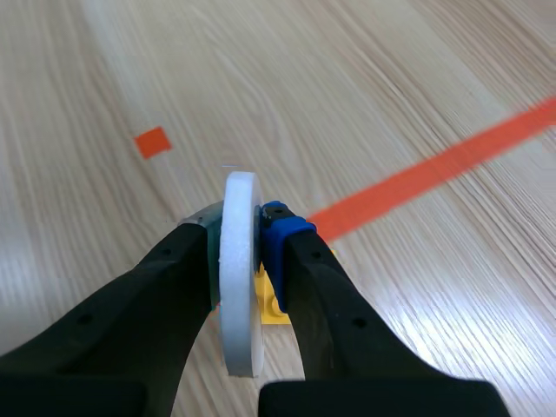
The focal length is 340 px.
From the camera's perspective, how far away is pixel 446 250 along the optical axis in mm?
208

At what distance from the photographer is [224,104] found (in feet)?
0.793

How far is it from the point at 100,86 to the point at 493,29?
32.6 centimetres

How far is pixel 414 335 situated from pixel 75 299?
188 millimetres

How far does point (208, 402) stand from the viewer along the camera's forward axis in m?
0.168

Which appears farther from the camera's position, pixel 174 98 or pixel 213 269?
pixel 174 98

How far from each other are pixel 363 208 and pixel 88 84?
212mm

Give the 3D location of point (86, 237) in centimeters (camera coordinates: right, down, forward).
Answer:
(-11.5, 1.8, 19.7)

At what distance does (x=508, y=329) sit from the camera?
0.629 ft

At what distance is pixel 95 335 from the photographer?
0.061 meters

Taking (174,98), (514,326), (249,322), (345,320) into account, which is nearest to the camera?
(345,320)

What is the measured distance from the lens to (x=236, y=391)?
0.562 ft

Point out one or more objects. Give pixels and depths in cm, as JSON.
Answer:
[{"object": "disc", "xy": [241, 279], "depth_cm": 9.0}]

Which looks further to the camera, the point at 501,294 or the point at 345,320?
the point at 501,294

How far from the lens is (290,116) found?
0.241 metres

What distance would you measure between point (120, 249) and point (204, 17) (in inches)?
7.85

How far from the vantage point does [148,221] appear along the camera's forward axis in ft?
0.668

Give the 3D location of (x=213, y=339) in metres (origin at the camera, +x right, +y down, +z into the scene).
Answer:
(-0.037, 0.071, 0.180)
